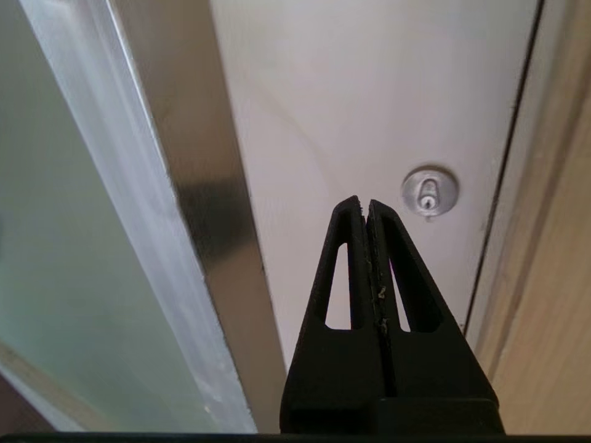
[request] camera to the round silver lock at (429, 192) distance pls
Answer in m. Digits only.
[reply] 0.347
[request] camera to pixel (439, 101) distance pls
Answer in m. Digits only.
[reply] 0.300
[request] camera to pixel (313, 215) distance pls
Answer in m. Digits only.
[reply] 0.416
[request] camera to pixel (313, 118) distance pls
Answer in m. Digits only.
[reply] 0.351
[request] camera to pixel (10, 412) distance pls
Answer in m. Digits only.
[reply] 0.698
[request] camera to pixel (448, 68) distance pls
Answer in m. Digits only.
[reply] 0.284
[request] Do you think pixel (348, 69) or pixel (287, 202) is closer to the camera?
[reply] pixel (348, 69)
